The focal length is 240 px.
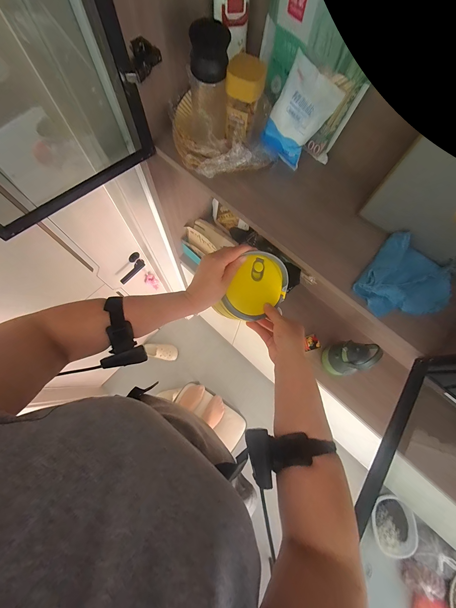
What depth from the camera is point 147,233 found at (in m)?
0.831

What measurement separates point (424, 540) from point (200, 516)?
2.110 meters

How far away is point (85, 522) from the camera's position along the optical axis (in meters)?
0.162

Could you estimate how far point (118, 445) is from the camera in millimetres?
218

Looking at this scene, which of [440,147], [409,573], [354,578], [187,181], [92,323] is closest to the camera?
[354,578]

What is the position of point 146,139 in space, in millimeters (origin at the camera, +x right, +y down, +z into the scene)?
(-178, -360, 526)

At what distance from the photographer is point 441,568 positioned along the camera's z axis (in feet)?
4.418

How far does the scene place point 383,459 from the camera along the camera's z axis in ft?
1.221

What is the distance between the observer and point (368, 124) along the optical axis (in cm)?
48.4

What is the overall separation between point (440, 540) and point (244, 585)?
206.3 centimetres

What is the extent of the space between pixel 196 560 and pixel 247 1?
768 mm

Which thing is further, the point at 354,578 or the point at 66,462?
the point at 354,578

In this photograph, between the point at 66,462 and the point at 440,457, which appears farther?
the point at 440,457

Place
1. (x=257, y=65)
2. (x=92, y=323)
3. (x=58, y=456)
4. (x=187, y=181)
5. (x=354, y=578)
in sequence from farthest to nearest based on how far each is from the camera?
1. (x=187, y=181)
2. (x=257, y=65)
3. (x=92, y=323)
4. (x=354, y=578)
5. (x=58, y=456)

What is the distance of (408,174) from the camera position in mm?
578

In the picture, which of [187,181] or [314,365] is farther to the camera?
[314,365]

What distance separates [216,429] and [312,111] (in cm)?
132.3

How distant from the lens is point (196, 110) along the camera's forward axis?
478mm

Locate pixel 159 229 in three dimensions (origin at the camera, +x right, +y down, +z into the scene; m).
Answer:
(-0.237, -0.258, 0.836)

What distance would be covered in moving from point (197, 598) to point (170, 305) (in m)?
0.324

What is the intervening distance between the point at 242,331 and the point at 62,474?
1599 mm

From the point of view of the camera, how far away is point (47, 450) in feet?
0.592

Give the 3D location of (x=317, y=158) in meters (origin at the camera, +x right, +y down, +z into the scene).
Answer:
(0.202, -0.328, 0.542)
